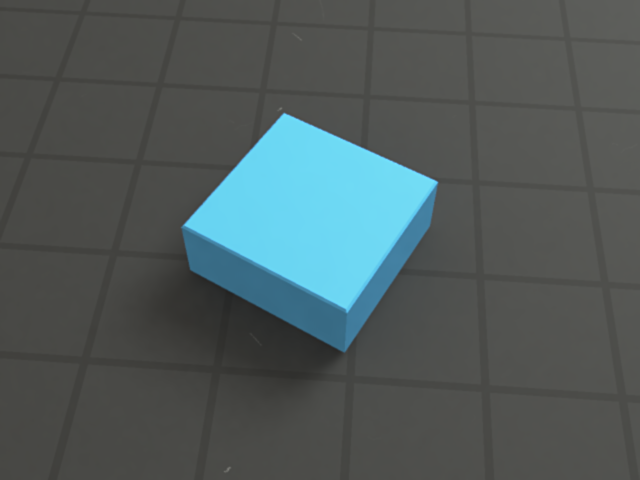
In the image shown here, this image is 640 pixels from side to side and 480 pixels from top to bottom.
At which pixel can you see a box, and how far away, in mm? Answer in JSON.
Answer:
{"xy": [310, 229], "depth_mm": 283}

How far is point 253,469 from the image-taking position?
261 mm

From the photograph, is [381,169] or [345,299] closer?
[345,299]

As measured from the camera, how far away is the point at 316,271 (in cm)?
27.2

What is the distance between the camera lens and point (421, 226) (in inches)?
11.98

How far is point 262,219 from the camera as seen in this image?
0.285 m

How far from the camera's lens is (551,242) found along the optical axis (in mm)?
313

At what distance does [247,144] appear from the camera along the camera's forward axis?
0.342m

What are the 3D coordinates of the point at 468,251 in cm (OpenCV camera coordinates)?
(5.5, 0.4, 31.1)

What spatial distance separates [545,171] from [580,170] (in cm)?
1.4

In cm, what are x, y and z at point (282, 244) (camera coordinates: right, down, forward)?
(-1.2, 0.1, 27.9)

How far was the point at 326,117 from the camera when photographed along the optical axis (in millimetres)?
352

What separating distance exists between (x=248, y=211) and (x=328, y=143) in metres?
0.042

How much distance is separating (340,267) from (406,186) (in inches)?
1.65

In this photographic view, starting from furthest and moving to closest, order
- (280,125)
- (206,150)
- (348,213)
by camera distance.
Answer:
1. (206,150)
2. (280,125)
3. (348,213)

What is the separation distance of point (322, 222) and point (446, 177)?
0.071 m

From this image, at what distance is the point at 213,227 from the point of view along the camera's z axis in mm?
283

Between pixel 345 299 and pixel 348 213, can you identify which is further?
pixel 348 213
